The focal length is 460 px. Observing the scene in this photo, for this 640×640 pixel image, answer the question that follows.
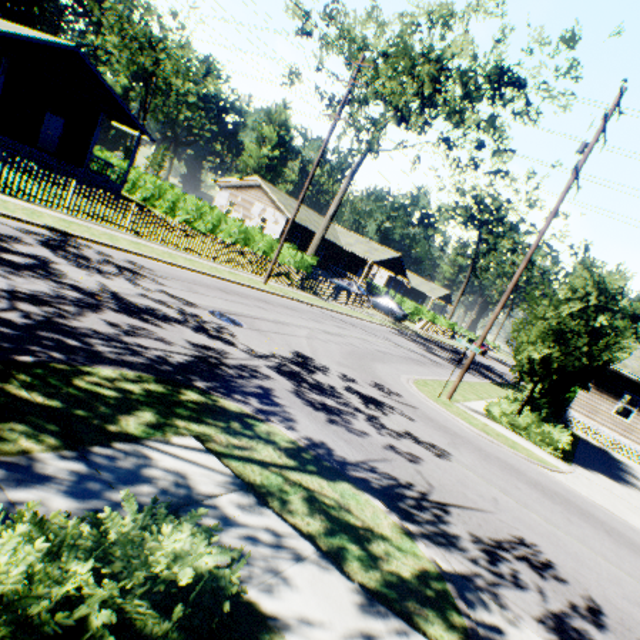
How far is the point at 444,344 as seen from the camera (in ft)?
156

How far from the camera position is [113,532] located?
9.92 ft

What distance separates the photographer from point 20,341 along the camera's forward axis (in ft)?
21.9

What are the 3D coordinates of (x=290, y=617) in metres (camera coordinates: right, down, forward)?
(-0.26, 2.58, 3.67)

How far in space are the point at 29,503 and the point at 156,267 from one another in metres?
14.5

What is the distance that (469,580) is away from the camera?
562 centimetres

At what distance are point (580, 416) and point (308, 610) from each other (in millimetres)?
28379

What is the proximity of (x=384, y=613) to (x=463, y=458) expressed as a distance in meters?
7.41

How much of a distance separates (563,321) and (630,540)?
24.5ft

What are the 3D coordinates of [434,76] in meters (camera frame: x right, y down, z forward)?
(6.52, -13.60, 27.51)

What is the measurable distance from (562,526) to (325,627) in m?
7.85

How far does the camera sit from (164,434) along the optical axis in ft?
18.8

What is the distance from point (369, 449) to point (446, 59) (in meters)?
25.5

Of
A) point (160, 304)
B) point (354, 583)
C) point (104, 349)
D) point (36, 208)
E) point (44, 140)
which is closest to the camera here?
point (354, 583)

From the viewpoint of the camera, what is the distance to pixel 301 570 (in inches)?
170

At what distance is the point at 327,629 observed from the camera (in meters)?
3.72

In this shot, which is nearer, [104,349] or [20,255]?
[104,349]

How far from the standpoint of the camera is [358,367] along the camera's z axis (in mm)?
15779

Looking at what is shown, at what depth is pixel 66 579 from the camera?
2.56m

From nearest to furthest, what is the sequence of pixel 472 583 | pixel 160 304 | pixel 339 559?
1. pixel 339 559
2. pixel 472 583
3. pixel 160 304

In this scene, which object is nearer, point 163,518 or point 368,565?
point 163,518

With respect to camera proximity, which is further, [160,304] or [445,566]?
[160,304]

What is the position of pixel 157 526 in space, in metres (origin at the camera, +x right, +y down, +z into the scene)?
(-1.24, 1.59, 3.37)
